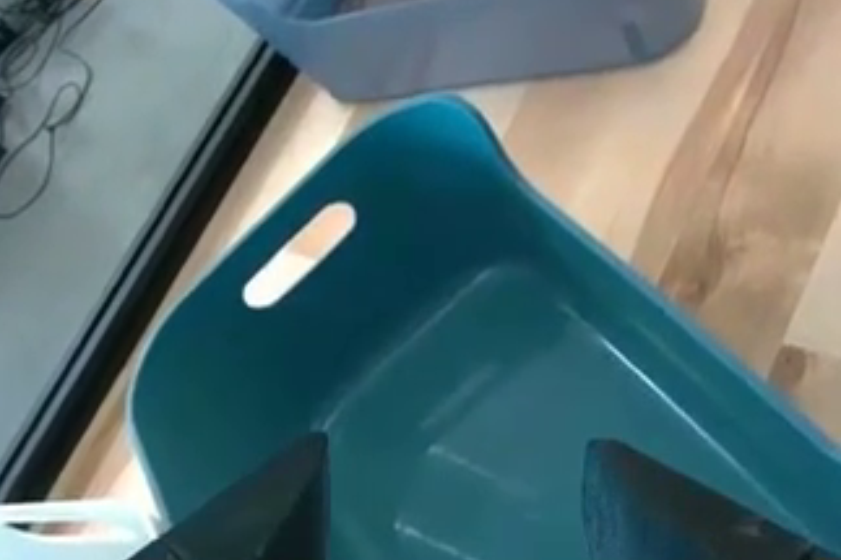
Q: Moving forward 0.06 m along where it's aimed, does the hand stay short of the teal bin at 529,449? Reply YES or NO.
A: YES
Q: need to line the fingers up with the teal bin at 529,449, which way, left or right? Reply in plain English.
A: To grasp the teal bin at 529,449, the jaws have to slide right.
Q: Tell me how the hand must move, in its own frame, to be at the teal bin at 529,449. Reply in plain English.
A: In the gripper frame, the offset from the fingertips to the teal bin at 529,449 is 0.038 m to the right, 0.076 m down and 0.149 m forward.
